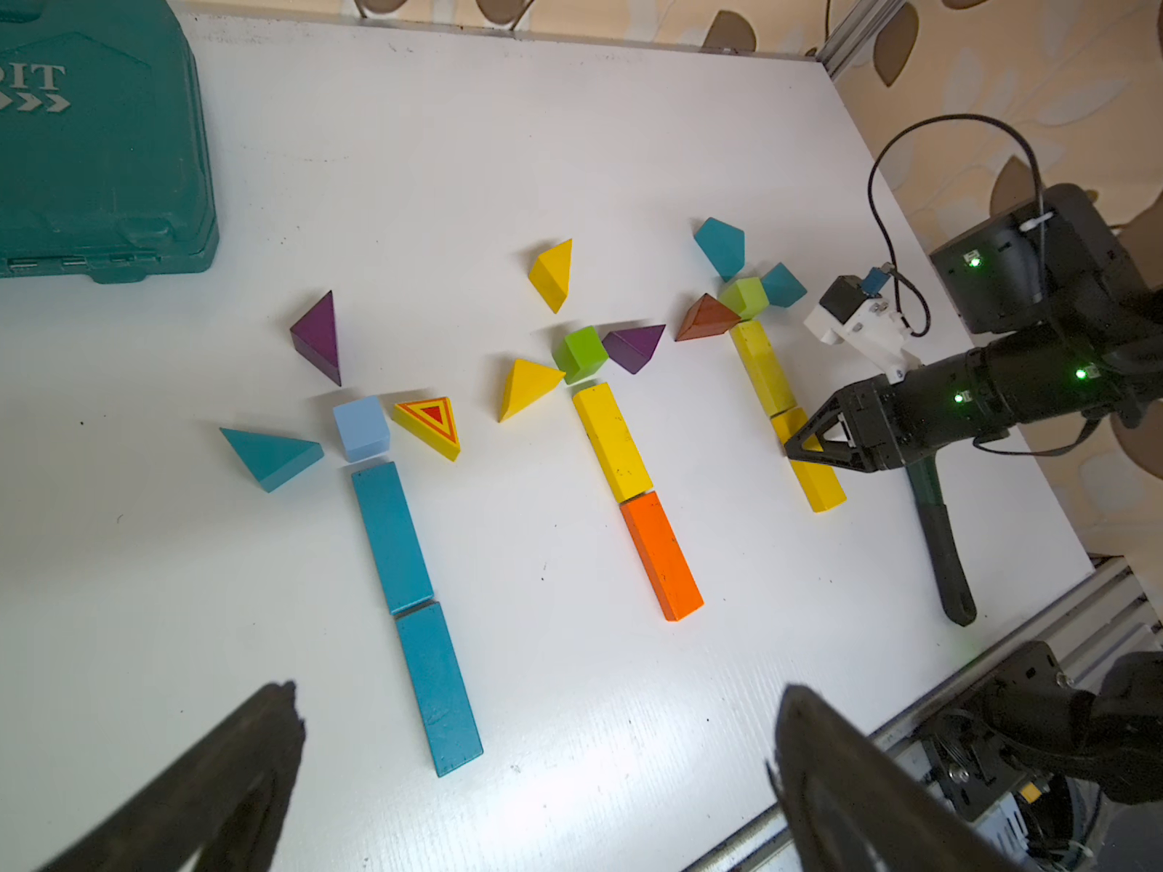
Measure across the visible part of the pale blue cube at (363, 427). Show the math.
Physical size ≈ 3.6 cm
Opposite edges: (355, 401), (372, 457)
Size in the image = √((372 - 355)² + (457 - 401)²) = 59 px
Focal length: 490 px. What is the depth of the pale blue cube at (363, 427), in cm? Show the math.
Distance = focal length × physical size / size in the image = 490 × 3.6 / 59 = 29.9 cm
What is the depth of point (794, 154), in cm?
60.9
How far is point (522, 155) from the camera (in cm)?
47.1
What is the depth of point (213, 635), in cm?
28.6
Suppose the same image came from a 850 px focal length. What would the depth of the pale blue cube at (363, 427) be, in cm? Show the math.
Distance = focal length × physical size / size in the image = 850 × 3.6 / 59 = 51.9 cm
